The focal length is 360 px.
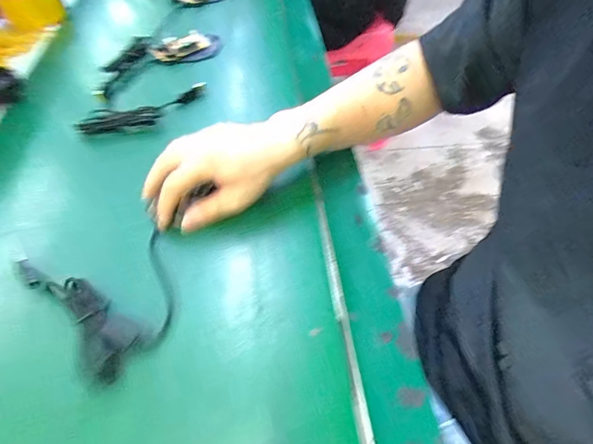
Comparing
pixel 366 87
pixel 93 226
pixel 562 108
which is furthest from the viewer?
pixel 93 226

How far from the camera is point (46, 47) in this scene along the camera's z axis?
2.041 feet

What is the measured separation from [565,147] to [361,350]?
0.195 metres

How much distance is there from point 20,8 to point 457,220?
4.389 feet

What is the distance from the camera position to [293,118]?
1.193 feet

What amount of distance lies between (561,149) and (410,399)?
0.195 metres

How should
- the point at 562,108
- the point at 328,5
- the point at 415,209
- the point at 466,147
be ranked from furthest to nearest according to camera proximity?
the point at 466,147, the point at 415,209, the point at 328,5, the point at 562,108

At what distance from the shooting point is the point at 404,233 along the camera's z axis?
4.304 ft

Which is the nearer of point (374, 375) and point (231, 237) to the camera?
point (374, 375)

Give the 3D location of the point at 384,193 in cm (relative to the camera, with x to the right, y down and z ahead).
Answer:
(34.6, -11.4, 142.5)

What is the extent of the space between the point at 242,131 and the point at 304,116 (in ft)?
0.208

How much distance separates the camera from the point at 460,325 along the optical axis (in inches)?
13.66

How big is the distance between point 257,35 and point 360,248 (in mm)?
543

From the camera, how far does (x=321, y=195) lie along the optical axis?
0.399 metres

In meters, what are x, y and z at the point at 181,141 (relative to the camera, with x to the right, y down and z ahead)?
(-0.115, -0.081, 0.361)

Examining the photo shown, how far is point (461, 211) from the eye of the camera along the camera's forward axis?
1.358 metres

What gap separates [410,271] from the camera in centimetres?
119.9

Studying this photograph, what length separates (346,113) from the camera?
0.369 m

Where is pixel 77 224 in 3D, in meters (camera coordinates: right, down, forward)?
(-0.252, 0.003, 0.415)

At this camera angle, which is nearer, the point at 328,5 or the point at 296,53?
the point at 296,53

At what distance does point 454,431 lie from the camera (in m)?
0.334

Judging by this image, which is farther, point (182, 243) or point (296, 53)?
point (296, 53)

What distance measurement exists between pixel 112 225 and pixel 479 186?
4.577 feet
